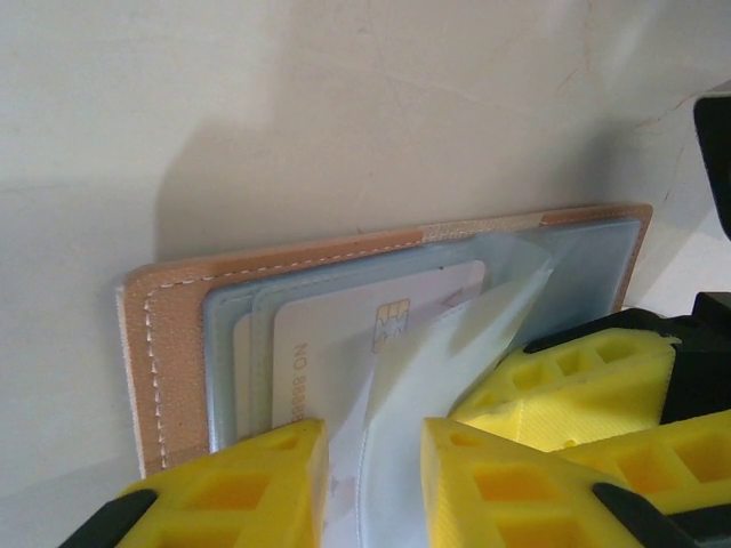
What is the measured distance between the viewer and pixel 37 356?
0.066m

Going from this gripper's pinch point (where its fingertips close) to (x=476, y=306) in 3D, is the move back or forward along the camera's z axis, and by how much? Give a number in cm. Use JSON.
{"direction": "forward", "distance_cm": 2.0}

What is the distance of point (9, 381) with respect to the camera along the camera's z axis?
65 millimetres

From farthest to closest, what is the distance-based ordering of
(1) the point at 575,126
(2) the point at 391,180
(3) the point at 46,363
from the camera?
(1) the point at 575,126 → (2) the point at 391,180 → (3) the point at 46,363

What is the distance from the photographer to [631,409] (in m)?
0.117

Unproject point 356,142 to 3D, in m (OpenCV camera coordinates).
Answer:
(-0.002, -0.024, 0.082)

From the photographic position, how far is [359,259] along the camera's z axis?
0.089 m

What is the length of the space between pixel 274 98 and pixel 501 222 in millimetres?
67

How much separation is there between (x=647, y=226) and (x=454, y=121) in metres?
0.102

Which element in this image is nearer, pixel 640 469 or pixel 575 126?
pixel 640 469

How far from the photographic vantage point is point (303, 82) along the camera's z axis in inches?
2.83

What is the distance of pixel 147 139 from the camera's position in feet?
0.206

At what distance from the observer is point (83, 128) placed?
5.8cm

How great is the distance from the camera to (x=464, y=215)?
0.105 metres

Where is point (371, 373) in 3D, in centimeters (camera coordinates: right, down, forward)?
(0.1, 2.2, 10.0)

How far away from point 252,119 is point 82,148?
2.4cm

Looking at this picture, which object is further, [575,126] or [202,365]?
[575,126]

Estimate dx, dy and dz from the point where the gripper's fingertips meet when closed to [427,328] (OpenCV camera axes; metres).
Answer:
(0.013, -0.022, 0.012)

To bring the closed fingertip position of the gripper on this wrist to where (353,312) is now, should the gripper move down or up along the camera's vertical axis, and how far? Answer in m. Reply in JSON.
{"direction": "up", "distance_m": 0.027}

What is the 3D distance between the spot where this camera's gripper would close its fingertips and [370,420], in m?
0.013

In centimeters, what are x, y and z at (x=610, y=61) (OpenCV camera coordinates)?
(6.2, -5.4, 11.3)

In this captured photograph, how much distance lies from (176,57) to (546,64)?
80mm

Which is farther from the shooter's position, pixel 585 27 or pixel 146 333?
pixel 585 27

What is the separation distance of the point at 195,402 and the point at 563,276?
0.107 metres

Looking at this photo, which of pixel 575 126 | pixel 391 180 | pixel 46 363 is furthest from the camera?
pixel 575 126

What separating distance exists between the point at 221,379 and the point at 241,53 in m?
0.053

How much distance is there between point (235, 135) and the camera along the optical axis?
0.227ft
